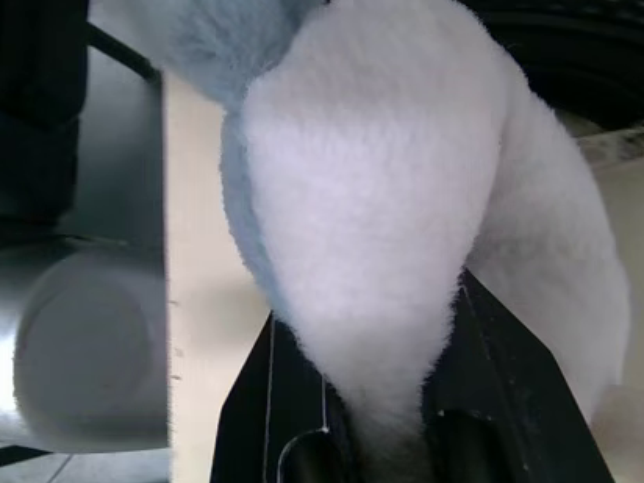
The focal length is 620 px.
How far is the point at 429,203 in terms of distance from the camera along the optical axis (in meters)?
0.064

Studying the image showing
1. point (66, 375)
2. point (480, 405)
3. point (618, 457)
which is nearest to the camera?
point (480, 405)

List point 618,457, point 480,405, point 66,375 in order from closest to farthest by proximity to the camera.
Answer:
1. point 480,405
2. point 618,457
3. point 66,375

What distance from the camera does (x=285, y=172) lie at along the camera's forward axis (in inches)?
2.48

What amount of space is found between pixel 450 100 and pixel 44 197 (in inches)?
9.89

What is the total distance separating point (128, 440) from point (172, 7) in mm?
235

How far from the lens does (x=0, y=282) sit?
233 millimetres

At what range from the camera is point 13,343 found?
218 mm

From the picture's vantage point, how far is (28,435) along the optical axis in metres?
0.226

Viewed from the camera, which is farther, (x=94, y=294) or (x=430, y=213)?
(x=94, y=294)

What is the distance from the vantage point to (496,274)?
9.8cm

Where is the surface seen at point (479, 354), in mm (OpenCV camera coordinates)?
(17, 12, 67)

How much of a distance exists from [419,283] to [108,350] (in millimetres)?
208

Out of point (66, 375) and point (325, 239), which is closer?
point (325, 239)

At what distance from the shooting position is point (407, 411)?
6.7 cm

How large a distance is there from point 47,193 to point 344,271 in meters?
0.250

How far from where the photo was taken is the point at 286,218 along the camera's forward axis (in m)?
0.064

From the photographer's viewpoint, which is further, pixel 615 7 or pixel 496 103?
pixel 615 7

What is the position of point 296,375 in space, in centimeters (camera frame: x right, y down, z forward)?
(-0.3, 1.5, 6.9)

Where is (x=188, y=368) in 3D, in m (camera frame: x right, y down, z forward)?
(-0.035, 0.033, 0.160)

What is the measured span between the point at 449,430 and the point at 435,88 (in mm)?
36

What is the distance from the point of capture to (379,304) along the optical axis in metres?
0.065
